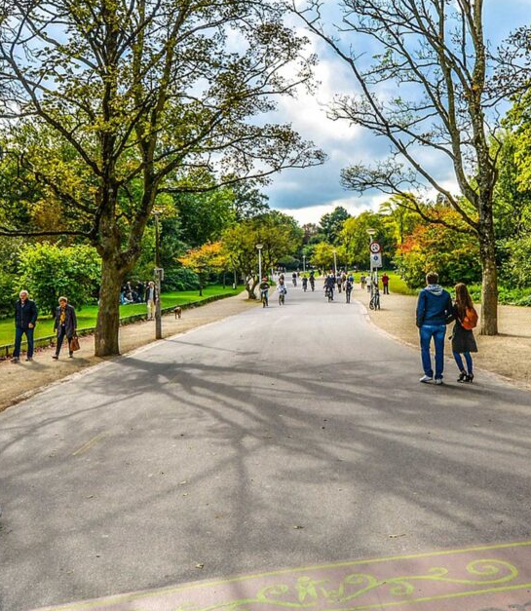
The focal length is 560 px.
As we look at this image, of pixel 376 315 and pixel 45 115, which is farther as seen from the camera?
pixel 376 315

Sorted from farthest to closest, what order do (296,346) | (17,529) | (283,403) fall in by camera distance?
(296,346) > (283,403) > (17,529)

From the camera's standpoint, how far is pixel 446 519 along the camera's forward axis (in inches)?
182

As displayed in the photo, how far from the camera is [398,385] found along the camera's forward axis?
10088 millimetres

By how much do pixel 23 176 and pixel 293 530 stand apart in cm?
1344

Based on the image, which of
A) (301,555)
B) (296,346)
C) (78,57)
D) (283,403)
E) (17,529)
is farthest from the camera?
(296,346)

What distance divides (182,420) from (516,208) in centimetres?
3502

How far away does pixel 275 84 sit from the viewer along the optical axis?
15819mm

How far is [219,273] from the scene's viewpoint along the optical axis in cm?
7438

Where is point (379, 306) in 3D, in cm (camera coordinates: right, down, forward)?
(659, -2, 3188)

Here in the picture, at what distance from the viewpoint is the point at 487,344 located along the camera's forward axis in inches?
582

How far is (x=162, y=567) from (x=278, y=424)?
3.70m

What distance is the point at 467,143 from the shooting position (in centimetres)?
1675

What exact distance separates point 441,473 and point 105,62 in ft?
45.8

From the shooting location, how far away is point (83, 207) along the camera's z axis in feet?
50.8

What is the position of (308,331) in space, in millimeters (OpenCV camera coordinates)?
(1580, 874, 20202)

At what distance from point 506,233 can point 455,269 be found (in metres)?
5.51

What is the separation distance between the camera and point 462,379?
33.4ft

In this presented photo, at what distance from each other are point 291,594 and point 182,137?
13.3 meters

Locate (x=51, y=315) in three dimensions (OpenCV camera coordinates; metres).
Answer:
(-9.82, 0.31, 26.80)

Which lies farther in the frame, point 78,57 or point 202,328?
point 202,328

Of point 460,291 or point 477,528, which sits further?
point 460,291

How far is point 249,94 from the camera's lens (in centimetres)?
1508
